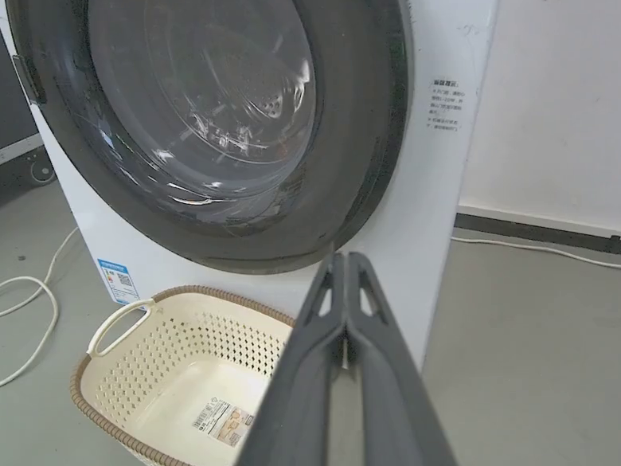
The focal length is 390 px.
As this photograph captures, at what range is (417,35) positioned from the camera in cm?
34.8

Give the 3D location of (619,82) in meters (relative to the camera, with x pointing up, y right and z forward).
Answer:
(0.305, 0.621, 0.736)

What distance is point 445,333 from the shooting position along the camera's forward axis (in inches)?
29.57

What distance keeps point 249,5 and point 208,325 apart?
1.614 ft

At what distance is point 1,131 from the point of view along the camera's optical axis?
1154 millimetres

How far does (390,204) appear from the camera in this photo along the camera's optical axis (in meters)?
0.450

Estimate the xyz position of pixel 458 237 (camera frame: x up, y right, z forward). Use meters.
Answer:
(-0.012, 0.387, 0.995)

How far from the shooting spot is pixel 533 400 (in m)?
0.619

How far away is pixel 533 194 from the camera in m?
0.916

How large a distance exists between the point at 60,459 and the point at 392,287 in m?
0.557

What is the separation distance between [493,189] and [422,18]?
2.329ft

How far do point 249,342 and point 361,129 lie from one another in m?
0.427

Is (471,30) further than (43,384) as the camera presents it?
No

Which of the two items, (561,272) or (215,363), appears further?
(561,272)

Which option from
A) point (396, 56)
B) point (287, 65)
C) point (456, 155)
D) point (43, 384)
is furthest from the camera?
point (43, 384)

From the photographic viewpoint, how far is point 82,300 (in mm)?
871

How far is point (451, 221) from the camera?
16.99 inches

